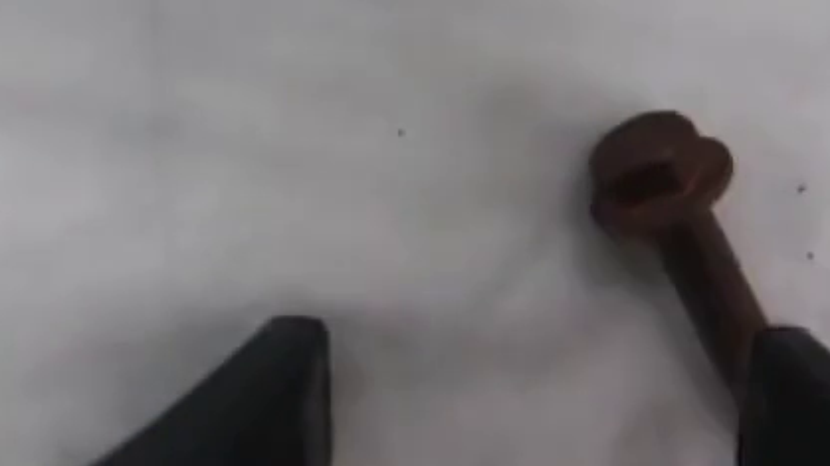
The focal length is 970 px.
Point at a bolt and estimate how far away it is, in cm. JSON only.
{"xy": [658, 173], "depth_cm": 13.7}
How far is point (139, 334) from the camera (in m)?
0.119
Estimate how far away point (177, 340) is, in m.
0.121
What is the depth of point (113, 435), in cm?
11.9
